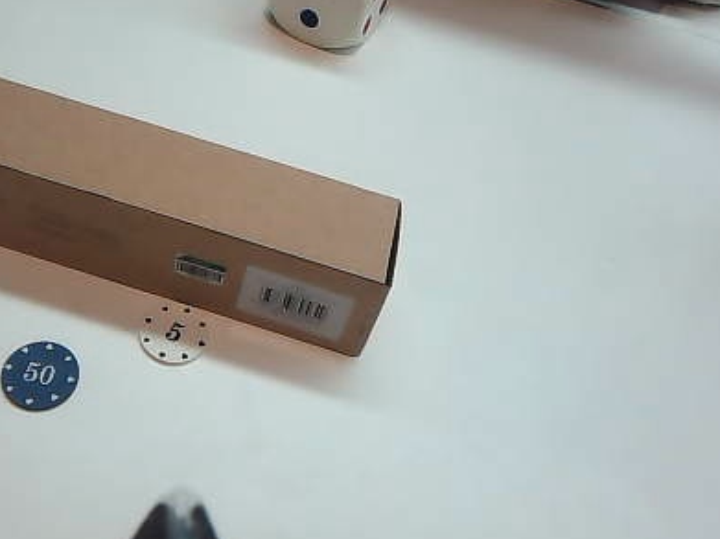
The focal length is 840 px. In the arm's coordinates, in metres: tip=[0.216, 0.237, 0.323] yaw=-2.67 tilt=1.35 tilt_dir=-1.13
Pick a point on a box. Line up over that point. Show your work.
Box: at (286, 249)
Spot straight below the gripper: below the image
Gap right in the image ≈ 0.051 m
Gap up in the image ≈ 0.241 m
Image right, in the arm's axes = (cos(yaw), sin(yaw)) = (cos(-2.67), sin(-2.67)) = (-0.891, -0.454)
Image up, in the arm's axes = (-sin(yaw), cos(yaw)) = (0.454, -0.891)
Move = gap right * image right + gap up * image up = 0.051 * (-0.891, -0.454) + 0.241 * (0.454, -0.891) = (0.064, -0.238) m
Target = tip + move = (0.216, 0.237) + (0.064, -0.238) = (0.280, -0.001) m
Length of the move = sqrt(0.064^2 + (-0.238)^2) = 0.246 m
Already lined up (within 0.02 m)? 0.246 >= 0.02, so no
